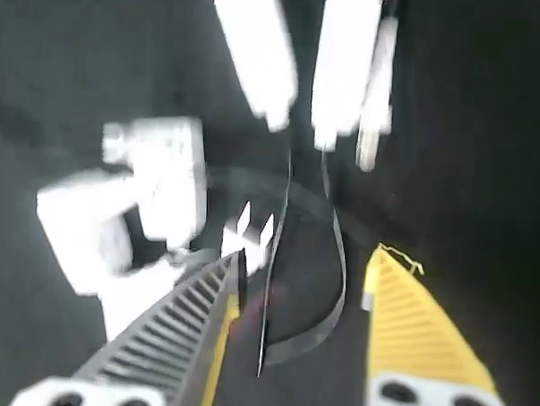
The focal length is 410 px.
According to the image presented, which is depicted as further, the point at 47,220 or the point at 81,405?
the point at 47,220

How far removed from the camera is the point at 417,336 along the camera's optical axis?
91 mm

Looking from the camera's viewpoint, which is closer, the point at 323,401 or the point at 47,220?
the point at 47,220

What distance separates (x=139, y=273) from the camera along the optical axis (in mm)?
209

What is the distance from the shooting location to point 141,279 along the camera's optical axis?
205mm

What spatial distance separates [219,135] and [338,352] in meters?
0.127

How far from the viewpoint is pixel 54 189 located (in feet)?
0.704

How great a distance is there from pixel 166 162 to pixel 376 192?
3.91 inches

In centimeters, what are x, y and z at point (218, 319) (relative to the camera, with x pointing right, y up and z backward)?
(-1.3, -3.0, -10.4)

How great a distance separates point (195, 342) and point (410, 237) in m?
0.136

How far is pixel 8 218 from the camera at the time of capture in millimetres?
222

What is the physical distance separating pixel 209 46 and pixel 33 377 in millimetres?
218

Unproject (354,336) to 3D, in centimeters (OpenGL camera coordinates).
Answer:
(4.3, -6.8, -21.1)

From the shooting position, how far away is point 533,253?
19.1 cm

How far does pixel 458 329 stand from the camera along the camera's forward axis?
203 mm

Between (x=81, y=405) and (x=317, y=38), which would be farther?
(x=317, y=38)

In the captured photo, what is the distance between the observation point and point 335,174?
0.637 ft
